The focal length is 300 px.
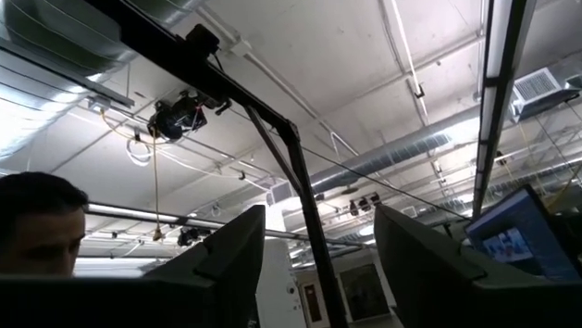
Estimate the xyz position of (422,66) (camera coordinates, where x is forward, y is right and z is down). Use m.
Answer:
(2.849, 1.248, -0.928)

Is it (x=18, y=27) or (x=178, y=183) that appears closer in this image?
(x=18, y=27)

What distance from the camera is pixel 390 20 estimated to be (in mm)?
2351

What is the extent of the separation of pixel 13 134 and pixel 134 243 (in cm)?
374.2

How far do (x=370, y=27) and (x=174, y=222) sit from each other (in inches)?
99.75

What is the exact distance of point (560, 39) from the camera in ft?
9.38

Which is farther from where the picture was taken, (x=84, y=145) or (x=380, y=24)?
(x=84, y=145)

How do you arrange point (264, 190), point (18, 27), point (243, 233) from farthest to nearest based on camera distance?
point (264, 190)
point (18, 27)
point (243, 233)

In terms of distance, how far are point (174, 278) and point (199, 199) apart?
455.6 cm

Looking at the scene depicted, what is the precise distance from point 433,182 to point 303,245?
2.50 meters

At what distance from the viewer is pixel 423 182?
512.9cm

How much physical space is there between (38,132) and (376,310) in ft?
15.94

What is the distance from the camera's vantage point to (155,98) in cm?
253.8

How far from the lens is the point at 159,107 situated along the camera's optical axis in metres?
2.55

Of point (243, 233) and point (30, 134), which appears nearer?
point (243, 233)

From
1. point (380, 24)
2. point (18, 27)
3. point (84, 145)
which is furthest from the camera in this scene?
point (84, 145)

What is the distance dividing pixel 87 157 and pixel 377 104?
10.079ft

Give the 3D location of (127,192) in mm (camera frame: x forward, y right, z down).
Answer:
(3769, -2064, 356)

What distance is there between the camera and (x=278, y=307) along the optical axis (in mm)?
4294

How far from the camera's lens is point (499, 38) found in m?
1.61

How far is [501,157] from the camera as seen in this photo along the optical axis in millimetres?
4680

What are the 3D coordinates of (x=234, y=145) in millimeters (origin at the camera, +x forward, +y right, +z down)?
(3394, -637, -203)

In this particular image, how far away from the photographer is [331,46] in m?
2.47
